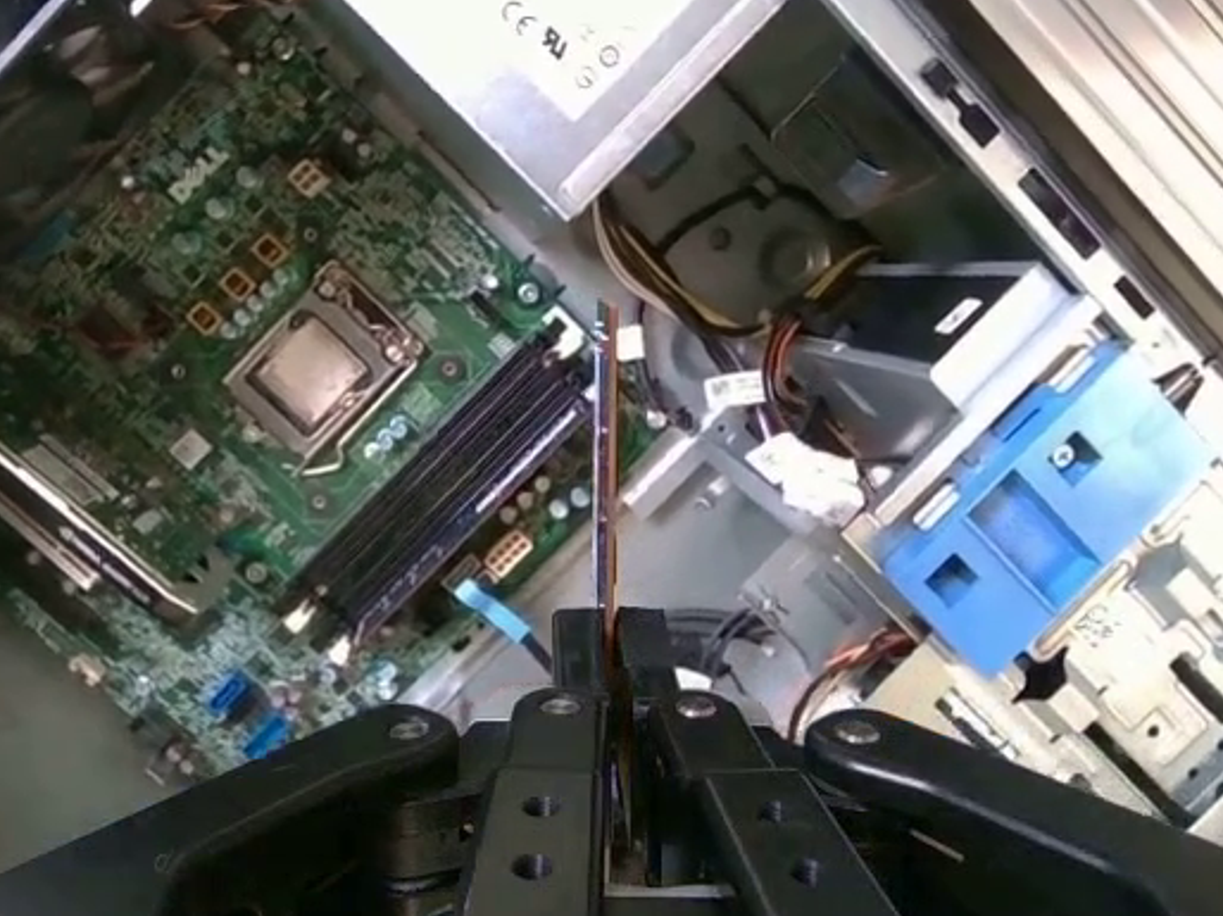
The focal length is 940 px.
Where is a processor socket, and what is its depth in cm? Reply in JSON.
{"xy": [334, 355], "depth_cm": 36.8}
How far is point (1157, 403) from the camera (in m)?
0.233
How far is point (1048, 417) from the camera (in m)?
0.235
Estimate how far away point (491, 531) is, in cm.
37.7
